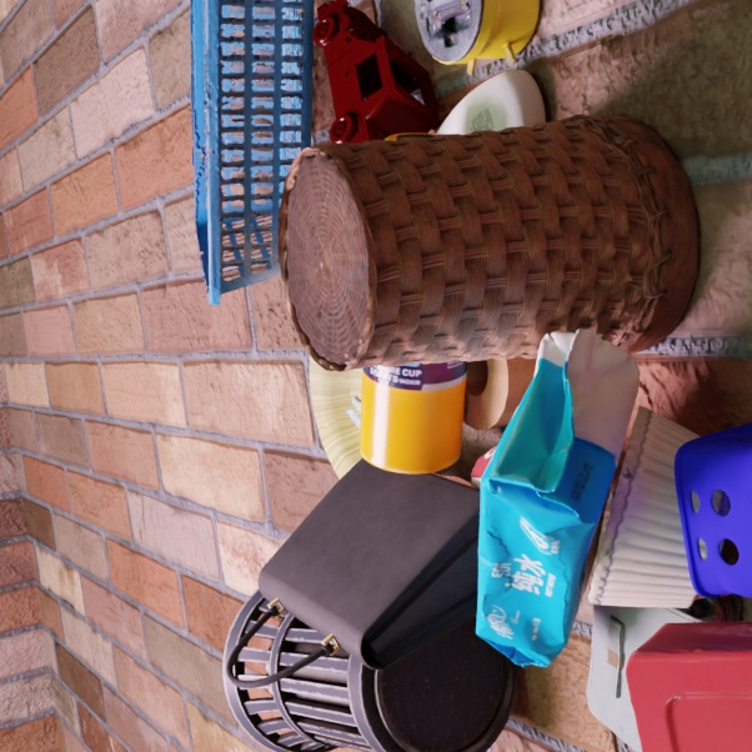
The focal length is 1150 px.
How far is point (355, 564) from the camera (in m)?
0.78
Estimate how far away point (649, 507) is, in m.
0.61
